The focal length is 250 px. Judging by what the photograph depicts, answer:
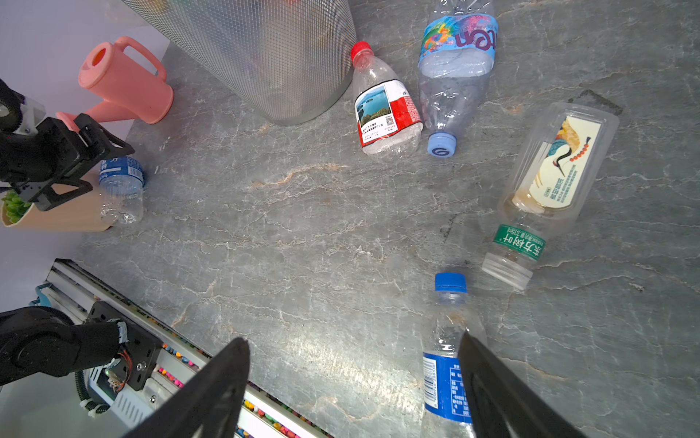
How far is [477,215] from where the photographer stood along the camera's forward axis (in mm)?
284

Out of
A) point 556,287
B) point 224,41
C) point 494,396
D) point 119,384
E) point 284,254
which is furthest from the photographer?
point 119,384

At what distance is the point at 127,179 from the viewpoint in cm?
45.4

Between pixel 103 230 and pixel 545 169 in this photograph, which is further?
pixel 103 230

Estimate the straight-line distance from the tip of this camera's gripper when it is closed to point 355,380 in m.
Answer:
0.228

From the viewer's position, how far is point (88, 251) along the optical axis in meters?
0.523

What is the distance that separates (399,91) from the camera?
319 millimetres

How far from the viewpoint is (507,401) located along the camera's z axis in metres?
0.066

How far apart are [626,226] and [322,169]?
0.347m

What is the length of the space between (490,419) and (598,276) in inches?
9.77

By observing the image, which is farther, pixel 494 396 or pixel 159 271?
pixel 159 271

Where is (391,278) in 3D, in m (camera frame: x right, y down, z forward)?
(0.048, 0.074, 0.298)

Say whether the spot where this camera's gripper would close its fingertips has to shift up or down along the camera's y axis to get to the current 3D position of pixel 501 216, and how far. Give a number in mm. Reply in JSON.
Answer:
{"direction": "up", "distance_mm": 47}

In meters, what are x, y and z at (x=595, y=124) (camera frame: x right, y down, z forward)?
(0.212, -0.072, 0.212)

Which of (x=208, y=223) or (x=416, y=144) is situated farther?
(x=208, y=223)

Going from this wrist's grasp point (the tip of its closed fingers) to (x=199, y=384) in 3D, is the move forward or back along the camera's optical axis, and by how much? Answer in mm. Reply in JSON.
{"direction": "back", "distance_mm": 25}

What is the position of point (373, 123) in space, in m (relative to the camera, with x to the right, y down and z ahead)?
(0.029, -0.108, 0.319)

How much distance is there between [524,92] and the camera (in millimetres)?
300

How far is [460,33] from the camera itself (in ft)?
0.966

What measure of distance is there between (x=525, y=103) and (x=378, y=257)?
250 millimetres

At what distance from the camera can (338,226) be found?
0.339 meters

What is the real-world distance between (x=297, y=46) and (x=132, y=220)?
46.1cm

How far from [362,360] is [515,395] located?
0.251 m

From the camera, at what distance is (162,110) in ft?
1.754

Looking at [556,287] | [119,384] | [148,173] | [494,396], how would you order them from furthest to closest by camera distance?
[148,173], [119,384], [556,287], [494,396]

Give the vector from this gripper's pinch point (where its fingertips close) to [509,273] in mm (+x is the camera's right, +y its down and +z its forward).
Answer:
(147, 3, 135)

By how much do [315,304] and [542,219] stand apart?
0.867 feet
